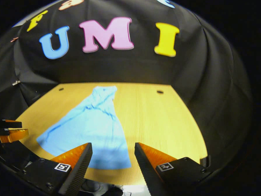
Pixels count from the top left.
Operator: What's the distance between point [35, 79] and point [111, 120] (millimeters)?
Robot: 946 mm.
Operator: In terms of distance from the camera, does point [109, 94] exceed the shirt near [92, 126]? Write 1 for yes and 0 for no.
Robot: 1
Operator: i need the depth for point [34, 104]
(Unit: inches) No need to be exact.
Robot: 17 in.
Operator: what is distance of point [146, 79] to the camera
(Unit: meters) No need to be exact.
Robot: 0.74 m.
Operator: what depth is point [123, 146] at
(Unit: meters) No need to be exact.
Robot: 0.27 m.
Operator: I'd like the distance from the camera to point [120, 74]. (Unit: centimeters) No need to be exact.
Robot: 71 cm.
